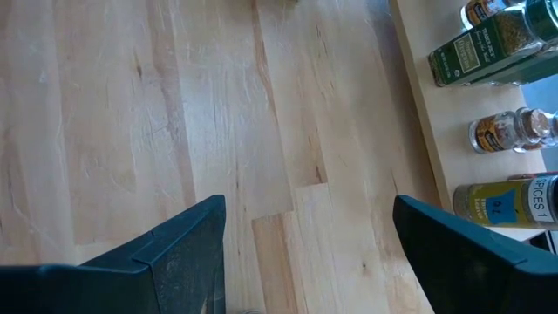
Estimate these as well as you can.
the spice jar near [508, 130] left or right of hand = Right
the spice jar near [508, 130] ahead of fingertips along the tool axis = 18.6 cm
